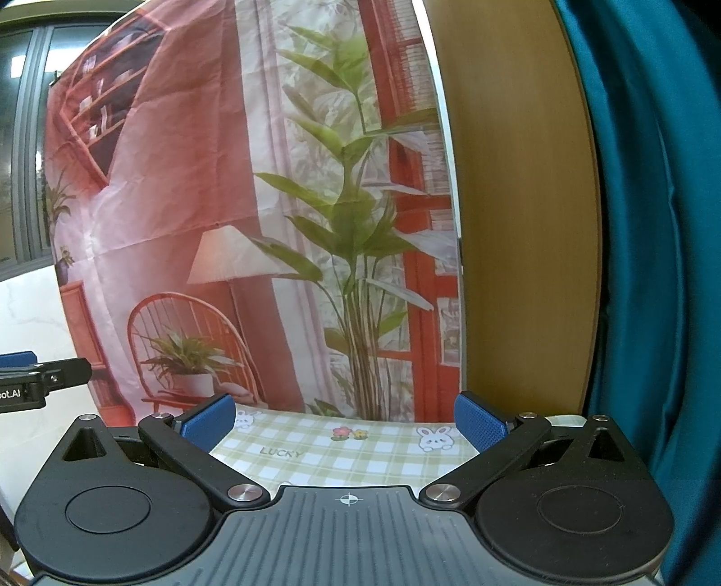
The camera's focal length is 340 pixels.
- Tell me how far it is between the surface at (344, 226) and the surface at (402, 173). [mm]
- 171 mm.
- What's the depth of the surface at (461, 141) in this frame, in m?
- 0.672 m.
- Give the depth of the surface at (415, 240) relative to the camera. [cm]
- 70.7 cm.
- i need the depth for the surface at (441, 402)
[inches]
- 31.9 in.
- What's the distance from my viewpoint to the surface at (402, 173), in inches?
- 26.3 in.
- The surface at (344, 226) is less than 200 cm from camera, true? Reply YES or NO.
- YES.
